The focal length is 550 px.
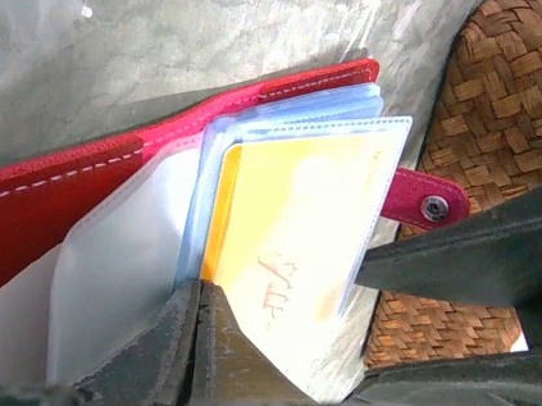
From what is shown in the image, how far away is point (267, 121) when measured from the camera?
13.3 centimetres

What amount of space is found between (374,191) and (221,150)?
0.197ft

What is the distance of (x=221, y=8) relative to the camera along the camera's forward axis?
114 mm

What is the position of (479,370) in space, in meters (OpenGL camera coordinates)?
(0.057, -0.046, -0.154)

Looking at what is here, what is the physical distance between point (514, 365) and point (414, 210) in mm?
65

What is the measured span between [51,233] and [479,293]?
162mm

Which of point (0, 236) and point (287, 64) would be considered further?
point (287, 64)

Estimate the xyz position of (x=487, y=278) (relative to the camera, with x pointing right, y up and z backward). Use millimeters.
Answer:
(75, -27, -199)

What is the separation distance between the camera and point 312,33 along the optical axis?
0.148 metres

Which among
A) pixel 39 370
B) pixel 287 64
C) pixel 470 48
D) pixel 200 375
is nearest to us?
pixel 200 375

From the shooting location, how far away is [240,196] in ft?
0.444

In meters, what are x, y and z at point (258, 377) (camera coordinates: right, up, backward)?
(-0.002, -0.026, -0.083)

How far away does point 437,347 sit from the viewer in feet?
1.123

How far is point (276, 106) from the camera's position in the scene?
5.50 inches

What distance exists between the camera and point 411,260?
190 millimetres

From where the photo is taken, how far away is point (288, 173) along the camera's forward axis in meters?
0.142

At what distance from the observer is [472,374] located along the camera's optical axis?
0.153 meters

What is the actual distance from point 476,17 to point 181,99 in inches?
6.72

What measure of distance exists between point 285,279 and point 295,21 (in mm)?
72

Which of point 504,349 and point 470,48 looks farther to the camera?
point 504,349

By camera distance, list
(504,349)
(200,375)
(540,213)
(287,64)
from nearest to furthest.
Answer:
1. (200,375)
2. (287,64)
3. (540,213)
4. (504,349)

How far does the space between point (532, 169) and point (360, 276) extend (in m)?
0.102
